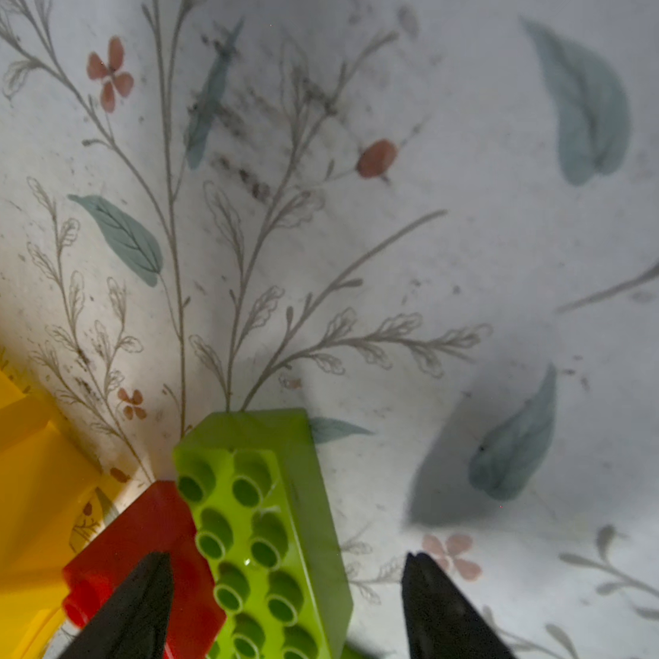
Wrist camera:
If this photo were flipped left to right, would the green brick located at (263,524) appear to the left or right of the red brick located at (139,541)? Left.
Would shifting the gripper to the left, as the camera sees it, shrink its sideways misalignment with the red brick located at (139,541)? Yes.
